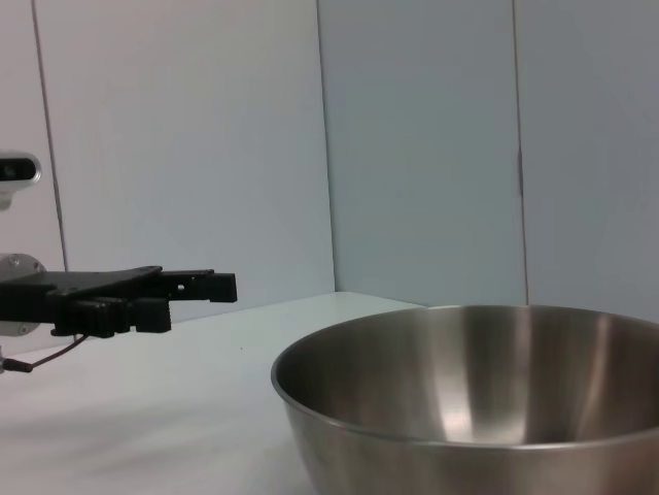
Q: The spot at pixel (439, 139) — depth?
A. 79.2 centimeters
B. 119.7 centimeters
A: A. 79.2 centimeters
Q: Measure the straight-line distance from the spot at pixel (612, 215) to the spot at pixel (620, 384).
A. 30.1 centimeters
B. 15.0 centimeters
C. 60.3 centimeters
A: A. 30.1 centimeters
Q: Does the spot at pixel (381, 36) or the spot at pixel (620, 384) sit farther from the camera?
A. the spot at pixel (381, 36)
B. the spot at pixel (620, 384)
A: A. the spot at pixel (381, 36)
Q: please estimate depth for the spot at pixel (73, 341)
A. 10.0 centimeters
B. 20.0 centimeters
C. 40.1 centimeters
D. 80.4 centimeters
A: D. 80.4 centimeters
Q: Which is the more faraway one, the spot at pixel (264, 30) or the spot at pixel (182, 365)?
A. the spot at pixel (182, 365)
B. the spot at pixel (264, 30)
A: B. the spot at pixel (264, 30)
